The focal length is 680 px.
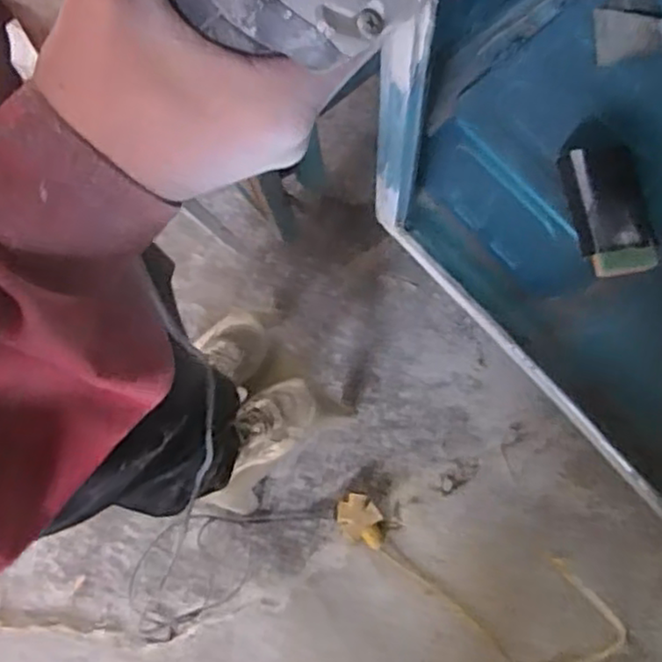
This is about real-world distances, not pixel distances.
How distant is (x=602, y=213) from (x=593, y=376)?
1.446 ft

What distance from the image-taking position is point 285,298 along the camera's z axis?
63.78 inches

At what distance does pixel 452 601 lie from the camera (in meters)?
1.483

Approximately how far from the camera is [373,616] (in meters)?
1.489

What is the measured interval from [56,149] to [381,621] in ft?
4.698

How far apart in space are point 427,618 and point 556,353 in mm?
644

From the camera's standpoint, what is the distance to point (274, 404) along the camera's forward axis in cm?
122.6

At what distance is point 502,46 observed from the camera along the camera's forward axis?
88.1 cm

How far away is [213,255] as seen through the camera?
1.660 metres

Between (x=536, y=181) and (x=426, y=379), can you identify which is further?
(x=426, y=379)

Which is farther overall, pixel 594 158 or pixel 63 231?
pixel 594 158

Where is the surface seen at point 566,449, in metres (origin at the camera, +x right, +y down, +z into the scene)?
(0.513, 0.248, 1.498)

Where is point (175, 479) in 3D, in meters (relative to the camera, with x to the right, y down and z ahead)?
(-0.177, 0.164, 0.846)

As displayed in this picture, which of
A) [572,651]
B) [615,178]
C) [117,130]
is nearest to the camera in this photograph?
[117,130]

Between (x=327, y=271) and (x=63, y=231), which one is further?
(x=327, y=271)

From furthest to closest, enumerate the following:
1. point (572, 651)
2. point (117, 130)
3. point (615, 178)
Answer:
point (572, 651), point (615, 178), point (117, 130)

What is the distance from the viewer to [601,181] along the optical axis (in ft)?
2.663

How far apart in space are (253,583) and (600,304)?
35.70 inches

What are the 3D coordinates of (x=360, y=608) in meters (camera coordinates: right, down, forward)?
(0.067, 0.544, 1.493)

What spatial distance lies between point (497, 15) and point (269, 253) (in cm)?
90.3

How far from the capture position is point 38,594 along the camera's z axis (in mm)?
1559

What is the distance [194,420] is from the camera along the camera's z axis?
76.1cm

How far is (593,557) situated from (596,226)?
90.6 cm
